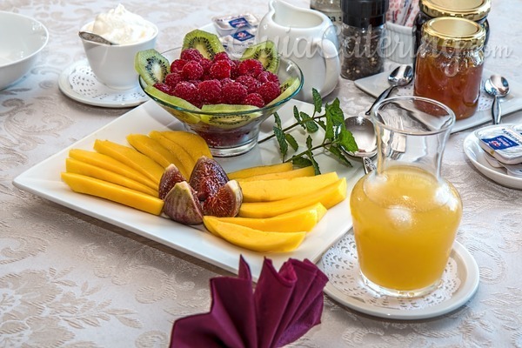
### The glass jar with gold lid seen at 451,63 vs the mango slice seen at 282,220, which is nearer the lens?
The mango slice is closer to the camera.

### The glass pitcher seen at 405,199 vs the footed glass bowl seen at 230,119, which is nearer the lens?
The glass pitcher is closer to the camera.

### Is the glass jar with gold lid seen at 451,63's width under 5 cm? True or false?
False

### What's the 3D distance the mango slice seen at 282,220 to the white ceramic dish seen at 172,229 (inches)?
It comes to 4.1 in.

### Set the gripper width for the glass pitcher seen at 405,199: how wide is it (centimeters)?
That'd be about 9.1 cm.

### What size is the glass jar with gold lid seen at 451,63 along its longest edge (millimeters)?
It's 109 mm long.

